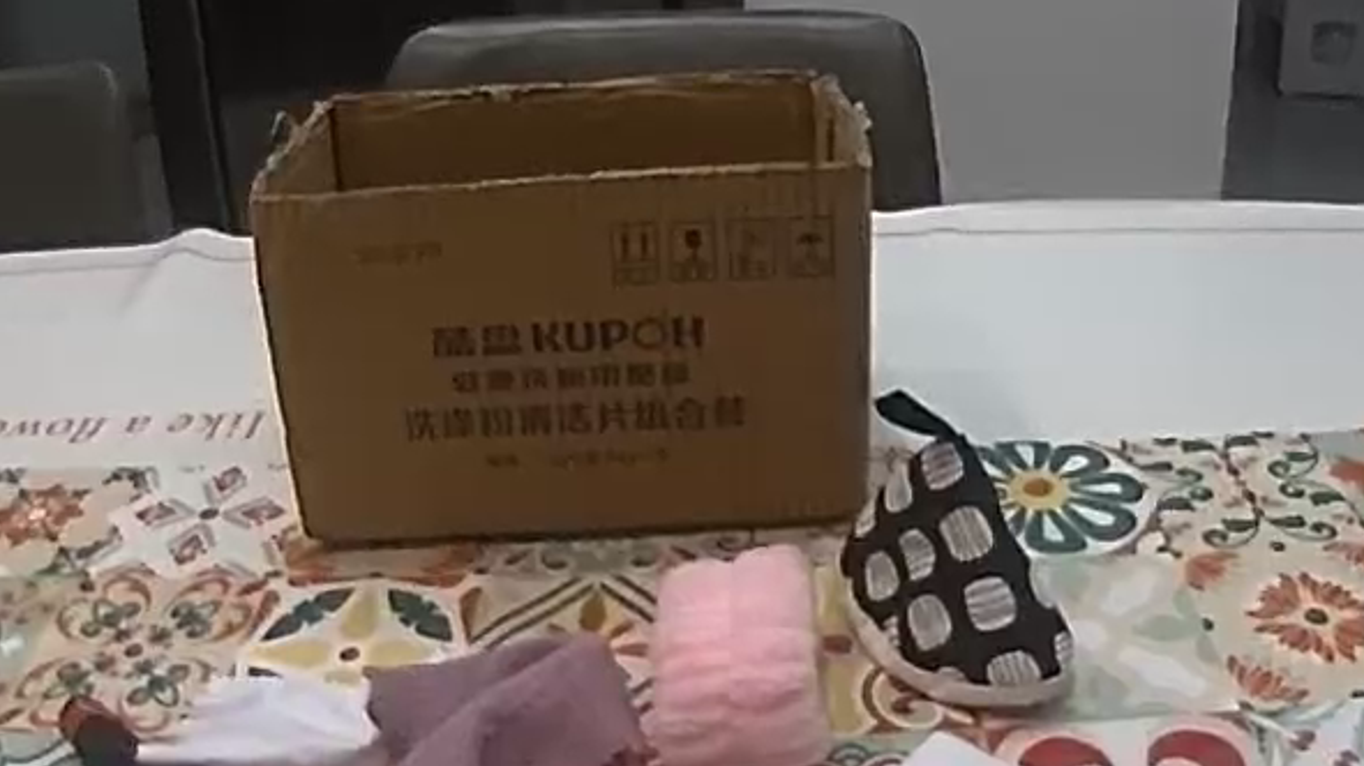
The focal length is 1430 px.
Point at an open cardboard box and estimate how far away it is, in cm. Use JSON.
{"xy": [571, 333], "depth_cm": 52.6}
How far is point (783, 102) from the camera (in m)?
0.642
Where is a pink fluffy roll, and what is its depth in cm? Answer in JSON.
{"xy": [732, 691], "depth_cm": 42.4}
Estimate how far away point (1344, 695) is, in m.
0.485
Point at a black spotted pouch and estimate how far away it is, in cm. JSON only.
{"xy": [952, 587], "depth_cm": 47.6}
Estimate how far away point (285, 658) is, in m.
0.499
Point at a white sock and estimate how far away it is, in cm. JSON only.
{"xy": [266, 730], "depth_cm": 44.9}
